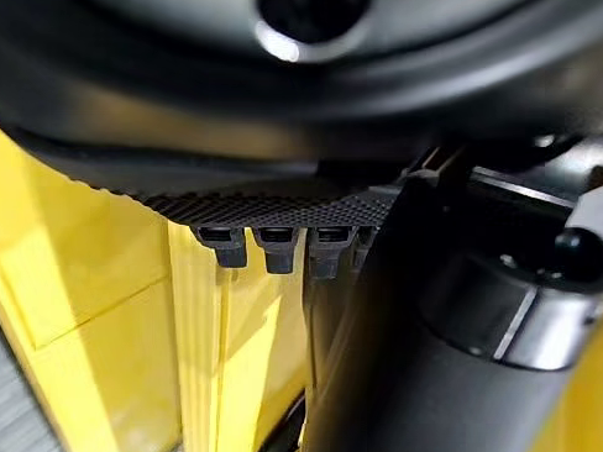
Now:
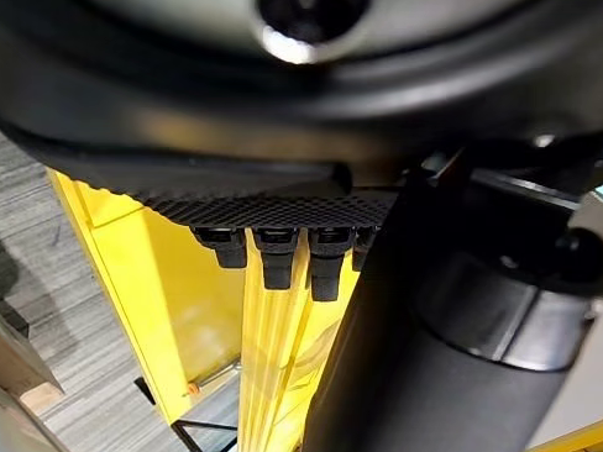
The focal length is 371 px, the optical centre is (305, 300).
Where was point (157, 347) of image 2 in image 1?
[97, 448]
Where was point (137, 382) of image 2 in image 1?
out of view
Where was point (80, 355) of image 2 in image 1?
out of view
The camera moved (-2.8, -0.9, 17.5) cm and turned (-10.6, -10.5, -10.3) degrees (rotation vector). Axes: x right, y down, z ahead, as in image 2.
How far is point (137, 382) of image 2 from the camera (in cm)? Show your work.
In image 1: out of view, so can't triangulate
Estimated depth ≈ 132.7 cm
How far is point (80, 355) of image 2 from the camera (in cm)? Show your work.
In image 1: out of view, so can't triangulate
Estimated depth ≈ 104.5 cm
